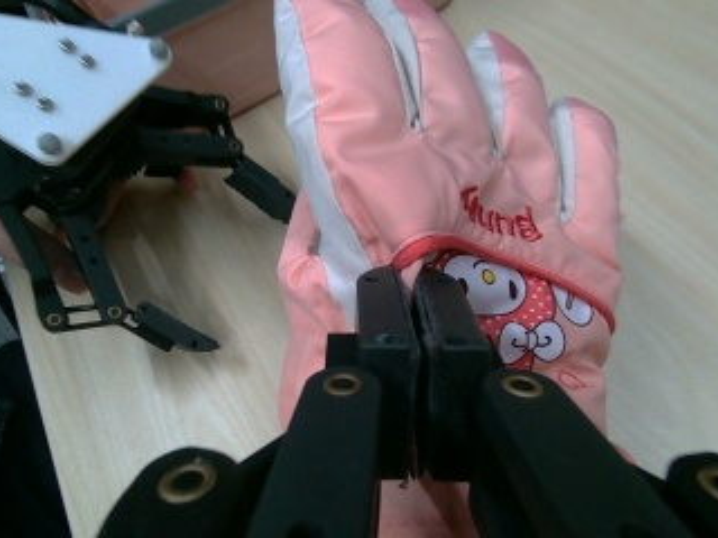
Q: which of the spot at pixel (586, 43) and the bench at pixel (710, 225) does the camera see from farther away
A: the spot at pixel (586, 43)
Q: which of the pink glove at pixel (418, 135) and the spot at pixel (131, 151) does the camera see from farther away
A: the spot at pixel (131, 151)
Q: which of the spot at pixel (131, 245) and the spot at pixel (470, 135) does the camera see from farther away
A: the spot at pixel (131, 245)
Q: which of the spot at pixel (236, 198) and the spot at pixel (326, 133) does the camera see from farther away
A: the spot at pixel (236, 198)
